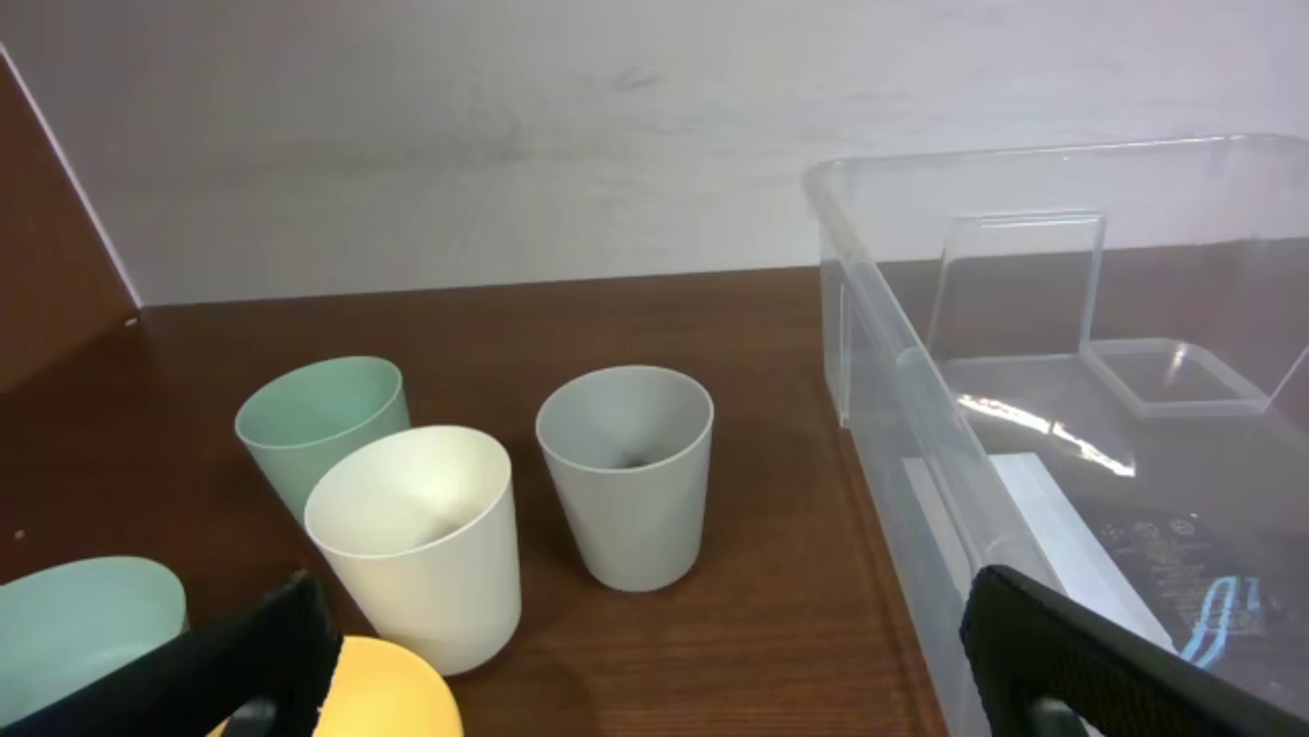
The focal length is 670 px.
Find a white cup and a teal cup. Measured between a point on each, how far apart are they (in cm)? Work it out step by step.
White cup: at (412, 529), depth: about 30.2 cm
Teal cup: at (330, 408), depth: about 35.4 cm
Offset in the image plane: about 8.2 cm
Depth offset = 35.4 - 30.2 = 5.2 cm
Straight-line distance = sqrt(offset in the image plane^2 + depth offset^2) = sqrt(8.2^2 + 5.2^2) = 9.7 cm
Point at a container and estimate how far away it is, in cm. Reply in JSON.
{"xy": [1066, 285], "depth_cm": 42.5}
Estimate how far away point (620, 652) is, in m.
0.284
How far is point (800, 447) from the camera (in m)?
0.391
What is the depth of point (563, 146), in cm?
56.7
